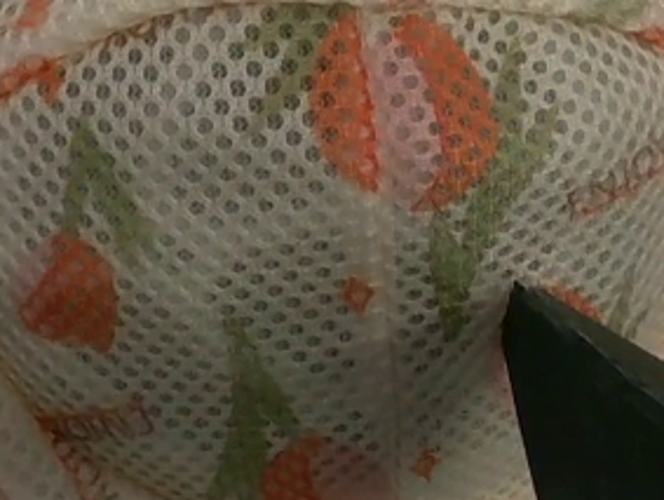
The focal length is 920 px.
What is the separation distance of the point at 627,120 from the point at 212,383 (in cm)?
7.4

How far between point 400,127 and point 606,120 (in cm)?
3.3

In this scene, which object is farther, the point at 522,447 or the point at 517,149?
the point at 522,447

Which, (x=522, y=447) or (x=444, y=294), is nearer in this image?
(x=444, y=294)

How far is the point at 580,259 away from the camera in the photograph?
144mm

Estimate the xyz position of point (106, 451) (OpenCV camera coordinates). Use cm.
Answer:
(-3.6, 3.2, 15.1)

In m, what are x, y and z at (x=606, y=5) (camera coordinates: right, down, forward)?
(0.041, -0.036, 0.133)

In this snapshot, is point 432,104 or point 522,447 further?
point 522,447

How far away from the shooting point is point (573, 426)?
12.1 centimetres

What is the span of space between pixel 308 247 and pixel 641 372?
1.84 inches

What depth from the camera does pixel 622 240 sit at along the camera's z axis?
147 mm

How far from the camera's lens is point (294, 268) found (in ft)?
0.431

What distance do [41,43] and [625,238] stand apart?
3.71 inches

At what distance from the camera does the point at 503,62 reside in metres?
0.128

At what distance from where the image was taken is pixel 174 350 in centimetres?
13.8

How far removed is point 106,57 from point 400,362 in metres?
0.062

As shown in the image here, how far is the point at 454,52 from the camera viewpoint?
0.411 ft

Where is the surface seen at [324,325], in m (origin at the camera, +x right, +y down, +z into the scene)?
(-0.001, 0.011, 0.136)

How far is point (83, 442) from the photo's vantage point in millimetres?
150

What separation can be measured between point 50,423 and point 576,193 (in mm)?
91

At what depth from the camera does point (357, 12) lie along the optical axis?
0.394 feet
